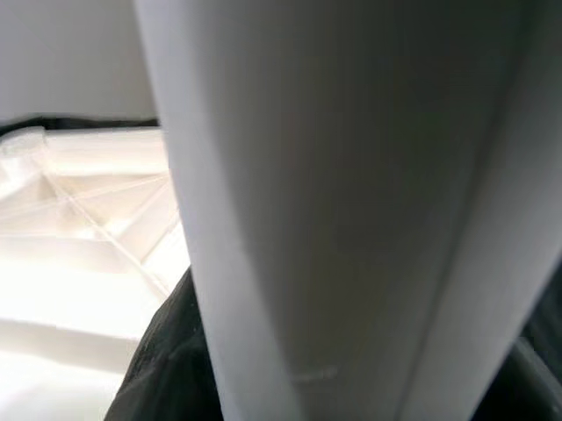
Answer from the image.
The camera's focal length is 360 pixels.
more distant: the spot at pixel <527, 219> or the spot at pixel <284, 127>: spot at pixel <527, 219>
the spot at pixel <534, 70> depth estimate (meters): 0.051
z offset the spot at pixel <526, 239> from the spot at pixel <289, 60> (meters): 0.039
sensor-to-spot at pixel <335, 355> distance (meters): 0.060
